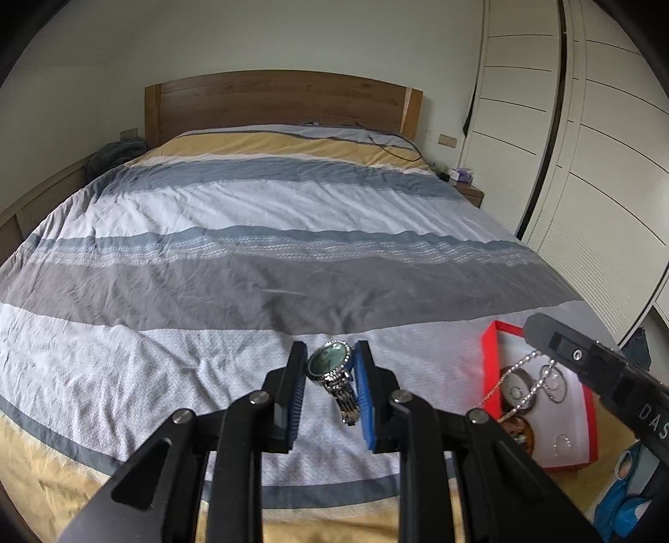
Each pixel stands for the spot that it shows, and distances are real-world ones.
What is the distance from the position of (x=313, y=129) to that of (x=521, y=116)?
132.3 cm

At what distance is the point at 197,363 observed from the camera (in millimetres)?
249

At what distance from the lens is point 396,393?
0.081 m

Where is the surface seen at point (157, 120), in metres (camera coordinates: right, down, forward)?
(-1.144, -1.057, 1.151)

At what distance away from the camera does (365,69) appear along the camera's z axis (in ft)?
4.037

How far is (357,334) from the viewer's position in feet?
1.031

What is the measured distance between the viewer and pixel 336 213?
58.9 cm

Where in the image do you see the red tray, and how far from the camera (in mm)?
[489, 368], 263 mm

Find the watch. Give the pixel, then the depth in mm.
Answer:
(328,364), 110 mm

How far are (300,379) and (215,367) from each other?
19.6 centimetres

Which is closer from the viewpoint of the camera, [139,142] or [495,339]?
[495,339]

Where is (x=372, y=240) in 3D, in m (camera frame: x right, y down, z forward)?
(0.083, -0.081, 0.505)

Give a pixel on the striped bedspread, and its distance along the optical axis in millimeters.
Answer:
(251, 284), 355 millimeters

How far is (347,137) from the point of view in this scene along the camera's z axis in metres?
1.228

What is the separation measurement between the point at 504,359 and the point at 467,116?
6.624 feet

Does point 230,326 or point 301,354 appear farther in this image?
point 230,326

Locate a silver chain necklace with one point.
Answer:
(523, 384)

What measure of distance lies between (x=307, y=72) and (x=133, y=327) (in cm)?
163.2

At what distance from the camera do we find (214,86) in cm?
112.5

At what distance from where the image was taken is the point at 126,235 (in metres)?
0.434

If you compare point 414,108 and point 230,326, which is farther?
point 414,108
